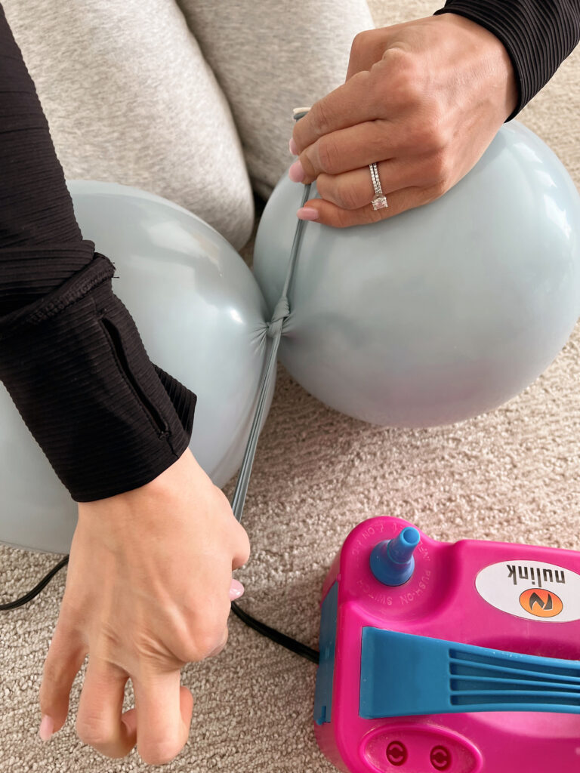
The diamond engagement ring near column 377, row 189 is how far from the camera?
Close to 14.4 in.
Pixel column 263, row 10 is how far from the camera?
Close to 19.6 in.
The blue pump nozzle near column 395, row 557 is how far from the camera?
Close to 15.4 in.
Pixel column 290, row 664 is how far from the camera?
Close to 18.7 in.
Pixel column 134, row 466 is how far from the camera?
Close to 12.5 in.
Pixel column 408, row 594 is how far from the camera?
Close to 16.0 in.
